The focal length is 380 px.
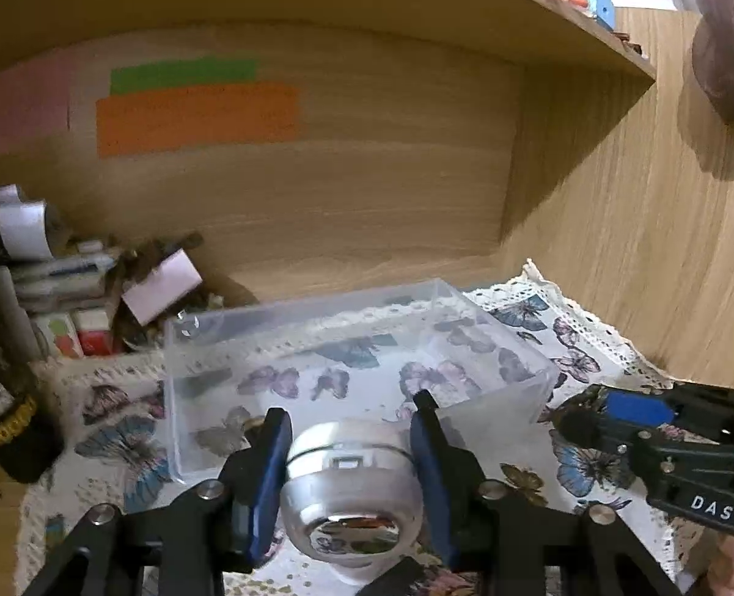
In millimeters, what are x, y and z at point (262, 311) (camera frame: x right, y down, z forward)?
(-85, 10, 299)

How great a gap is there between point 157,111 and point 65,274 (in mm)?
177

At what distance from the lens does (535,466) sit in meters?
0.251

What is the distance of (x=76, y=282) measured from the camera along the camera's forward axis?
221mm

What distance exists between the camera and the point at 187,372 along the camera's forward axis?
11.76 inches

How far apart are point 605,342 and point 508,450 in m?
0.236

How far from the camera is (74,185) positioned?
0.273 m

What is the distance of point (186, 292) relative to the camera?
31.2 centimetres

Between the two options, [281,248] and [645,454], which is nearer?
[645,454]

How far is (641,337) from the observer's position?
35.1 centimetres

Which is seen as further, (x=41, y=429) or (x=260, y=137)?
(x=260, y=137)

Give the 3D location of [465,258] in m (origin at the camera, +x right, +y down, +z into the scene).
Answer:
(0.146, -0.060, 0.545)

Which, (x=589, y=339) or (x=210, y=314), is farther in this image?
(x=589, y=339)

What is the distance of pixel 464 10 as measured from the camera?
22.9 centimetres

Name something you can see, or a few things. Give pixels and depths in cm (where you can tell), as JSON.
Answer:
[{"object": "rounded white-and-silver gadget", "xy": [352, 494], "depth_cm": 8.1}, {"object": "clear bin", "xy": [352, 350]}]

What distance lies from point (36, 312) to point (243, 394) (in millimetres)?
192

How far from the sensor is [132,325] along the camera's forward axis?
0.290 metres

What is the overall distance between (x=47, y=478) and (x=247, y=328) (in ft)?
0.704
